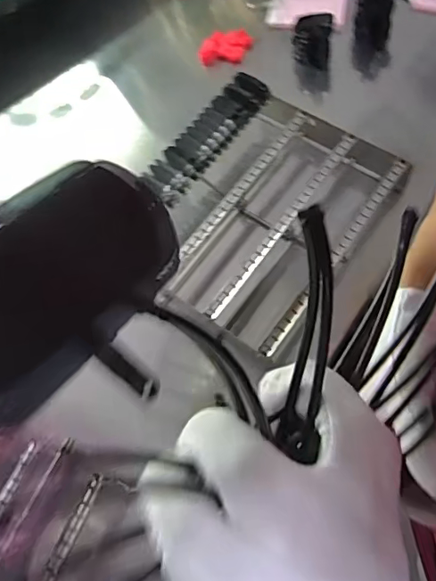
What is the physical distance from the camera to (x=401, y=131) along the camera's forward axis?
4.899 ft

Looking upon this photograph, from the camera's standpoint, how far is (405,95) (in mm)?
1493

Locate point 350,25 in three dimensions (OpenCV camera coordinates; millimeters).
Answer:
(222, -444, 788)

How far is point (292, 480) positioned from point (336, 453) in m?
0.019

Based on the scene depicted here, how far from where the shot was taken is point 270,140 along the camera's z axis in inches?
31.11

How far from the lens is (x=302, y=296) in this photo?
585mm

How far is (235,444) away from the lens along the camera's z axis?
6.87 inches

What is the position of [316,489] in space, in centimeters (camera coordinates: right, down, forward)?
(3.4, 6.4, 18.1)

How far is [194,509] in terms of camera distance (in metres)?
0.173

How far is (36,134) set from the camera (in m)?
0.868

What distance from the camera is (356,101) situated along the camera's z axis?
4.893 feet

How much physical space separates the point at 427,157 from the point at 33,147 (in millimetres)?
1128

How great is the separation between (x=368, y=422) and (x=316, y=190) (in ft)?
1.538

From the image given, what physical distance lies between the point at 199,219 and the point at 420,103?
108.8cm

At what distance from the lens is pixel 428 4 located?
2.583ft

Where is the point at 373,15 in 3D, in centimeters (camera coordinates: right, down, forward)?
(23.5, -41.7, 71.0)
